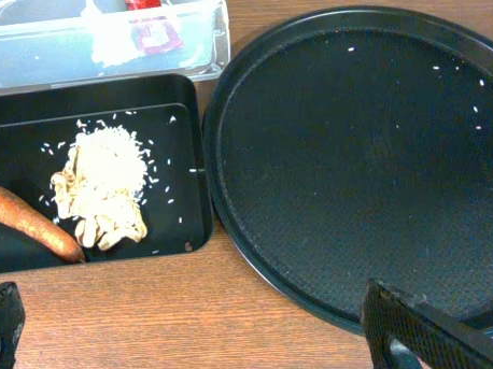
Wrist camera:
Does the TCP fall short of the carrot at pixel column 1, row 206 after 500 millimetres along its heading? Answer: nope
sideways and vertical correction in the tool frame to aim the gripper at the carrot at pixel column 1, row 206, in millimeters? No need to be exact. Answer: 182 millimetres to the left, 97 millimetres down
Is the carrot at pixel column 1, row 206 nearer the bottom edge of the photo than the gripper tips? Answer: nope
